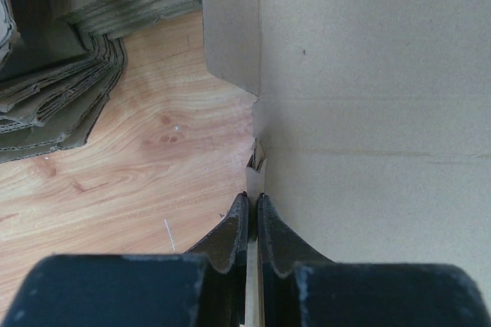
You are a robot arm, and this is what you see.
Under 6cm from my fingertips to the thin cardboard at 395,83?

no

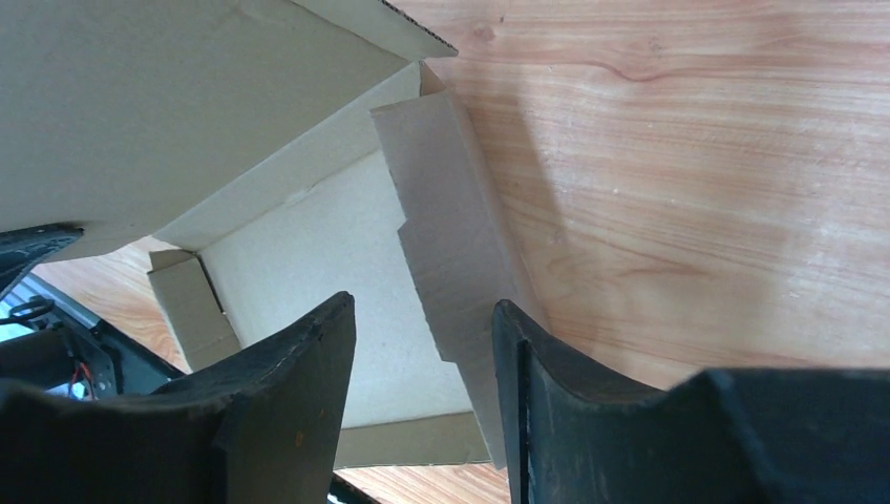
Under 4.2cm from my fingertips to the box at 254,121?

no

